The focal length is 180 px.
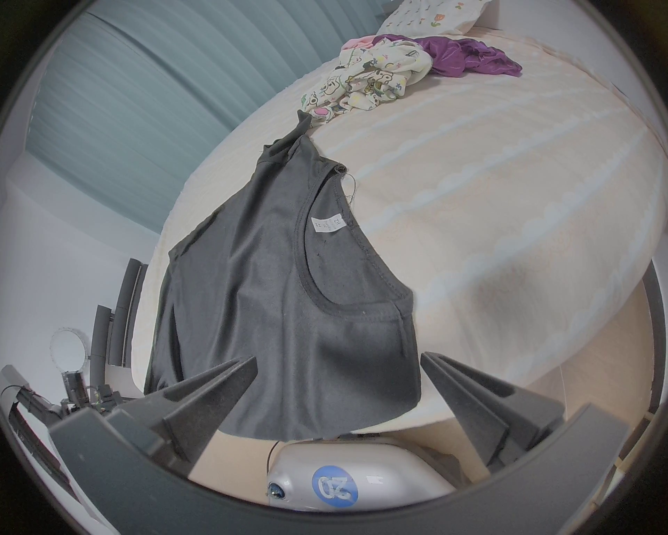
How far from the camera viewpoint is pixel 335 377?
121 millimetres

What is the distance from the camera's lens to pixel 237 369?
0.234 ft

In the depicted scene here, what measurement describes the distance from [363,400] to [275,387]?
0.080 m

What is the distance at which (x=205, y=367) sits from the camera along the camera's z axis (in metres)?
0.196

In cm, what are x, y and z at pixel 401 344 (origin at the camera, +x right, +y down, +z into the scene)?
(4.5, 5.1, 11.0)

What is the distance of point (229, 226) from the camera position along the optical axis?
11.54 inches

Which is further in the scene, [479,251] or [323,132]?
[323,132]

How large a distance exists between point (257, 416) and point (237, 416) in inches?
1.56

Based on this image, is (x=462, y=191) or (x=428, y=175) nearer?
(x=462, y=191)

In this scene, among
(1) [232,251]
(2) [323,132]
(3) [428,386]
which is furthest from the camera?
(2) [323,132]

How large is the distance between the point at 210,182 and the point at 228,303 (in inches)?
23.57

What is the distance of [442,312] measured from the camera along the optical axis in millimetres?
110

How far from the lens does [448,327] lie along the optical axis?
0.105m

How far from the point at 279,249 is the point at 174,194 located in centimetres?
225.2

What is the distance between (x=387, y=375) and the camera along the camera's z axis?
10.7 cm

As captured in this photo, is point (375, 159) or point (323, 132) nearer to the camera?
point (375, 159)

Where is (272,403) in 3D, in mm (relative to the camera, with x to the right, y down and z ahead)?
(-56, 123, 136)

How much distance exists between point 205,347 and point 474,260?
1.055 ft

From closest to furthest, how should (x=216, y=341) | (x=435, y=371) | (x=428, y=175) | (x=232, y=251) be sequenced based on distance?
(x=435, y=371)
(x=428, y=175)
(x=216, y=341)
(x=232, y=251)

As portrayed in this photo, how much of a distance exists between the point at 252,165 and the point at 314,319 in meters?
0.406

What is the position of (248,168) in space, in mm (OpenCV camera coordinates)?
(-204, -242, 378)

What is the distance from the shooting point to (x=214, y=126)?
1051mm

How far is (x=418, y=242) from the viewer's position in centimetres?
13.4
